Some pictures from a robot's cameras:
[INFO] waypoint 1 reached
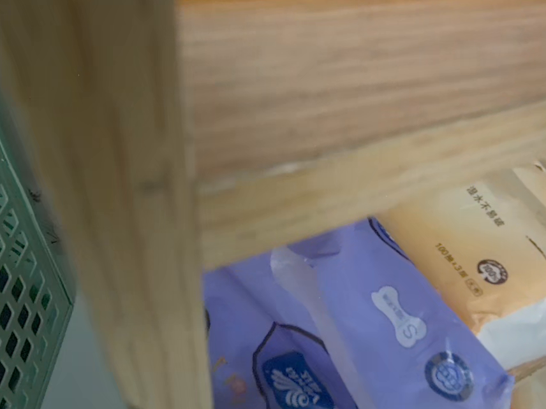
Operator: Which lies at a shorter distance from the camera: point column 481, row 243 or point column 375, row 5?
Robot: point column 375, row 5
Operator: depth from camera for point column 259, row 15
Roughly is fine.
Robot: ~8 cm
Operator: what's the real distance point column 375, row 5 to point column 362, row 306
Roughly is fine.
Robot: ~10 cm
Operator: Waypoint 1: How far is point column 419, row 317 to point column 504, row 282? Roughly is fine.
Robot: ~4 cm
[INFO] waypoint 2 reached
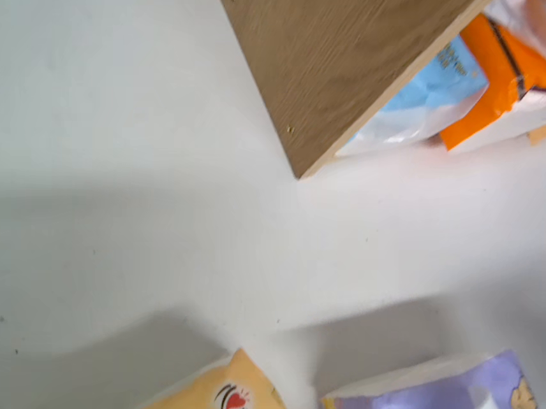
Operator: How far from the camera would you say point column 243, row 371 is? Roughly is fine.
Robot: ~18 cm
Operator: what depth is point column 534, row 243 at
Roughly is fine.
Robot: ~34 cm
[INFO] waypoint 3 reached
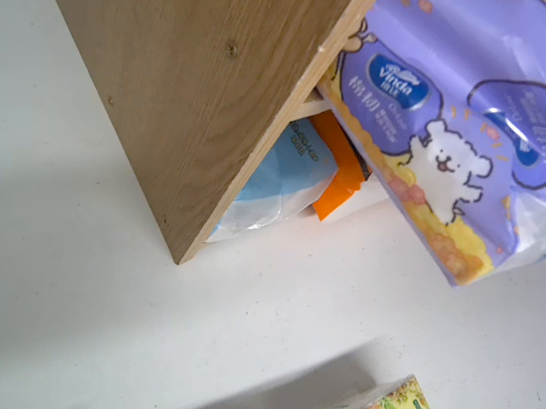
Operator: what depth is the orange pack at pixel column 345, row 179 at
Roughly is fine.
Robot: ~30 cm
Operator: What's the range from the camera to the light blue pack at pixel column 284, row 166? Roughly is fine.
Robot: ~30 cm
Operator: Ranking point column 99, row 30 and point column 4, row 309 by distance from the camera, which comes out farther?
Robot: point column 99, row 30
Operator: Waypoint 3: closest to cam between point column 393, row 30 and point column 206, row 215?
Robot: point column 393, row 30
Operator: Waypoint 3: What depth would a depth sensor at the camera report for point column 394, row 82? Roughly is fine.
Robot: ~17 cm
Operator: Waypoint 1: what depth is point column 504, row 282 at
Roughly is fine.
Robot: ~16 cm
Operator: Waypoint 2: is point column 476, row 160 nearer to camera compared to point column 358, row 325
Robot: no
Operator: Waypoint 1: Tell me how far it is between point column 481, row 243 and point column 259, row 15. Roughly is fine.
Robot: ~13 cm
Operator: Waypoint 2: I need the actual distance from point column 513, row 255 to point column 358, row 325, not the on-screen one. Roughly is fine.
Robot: ~16 cm
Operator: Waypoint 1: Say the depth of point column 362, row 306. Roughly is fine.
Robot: ~16 cm
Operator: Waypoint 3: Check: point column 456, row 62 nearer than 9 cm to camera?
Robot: no
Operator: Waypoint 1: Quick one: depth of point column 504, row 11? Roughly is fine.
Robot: ~9 cm
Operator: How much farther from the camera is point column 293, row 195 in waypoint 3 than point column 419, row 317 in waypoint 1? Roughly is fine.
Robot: 14 cm
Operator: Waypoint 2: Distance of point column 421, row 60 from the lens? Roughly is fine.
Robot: ~18 cm
